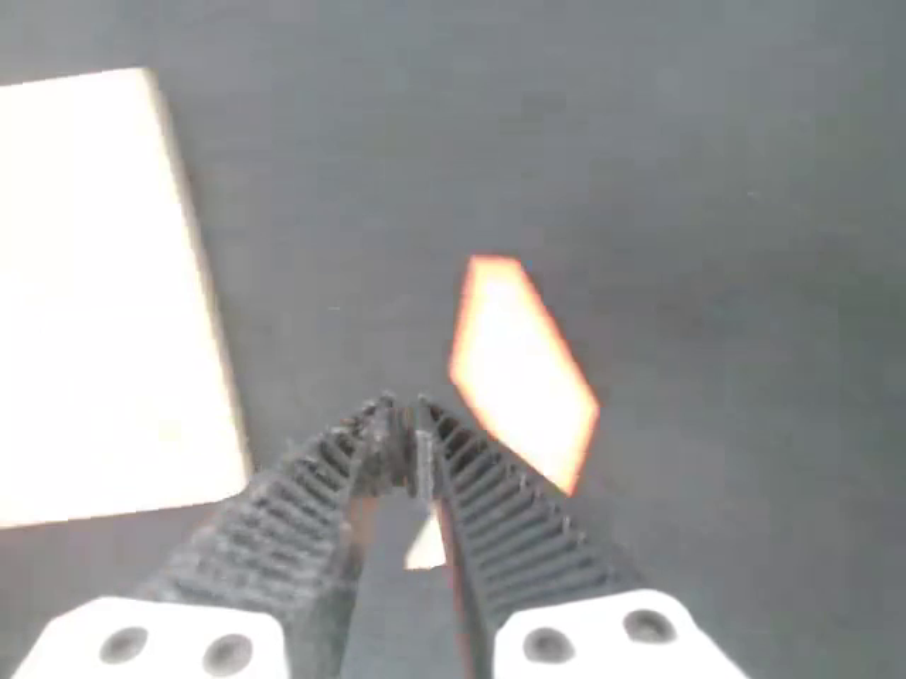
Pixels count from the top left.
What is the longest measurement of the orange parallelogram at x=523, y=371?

6.9 centimetres

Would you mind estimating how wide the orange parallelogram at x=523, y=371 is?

3.4 centimetres

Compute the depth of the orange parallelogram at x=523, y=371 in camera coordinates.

19.1 centimetres

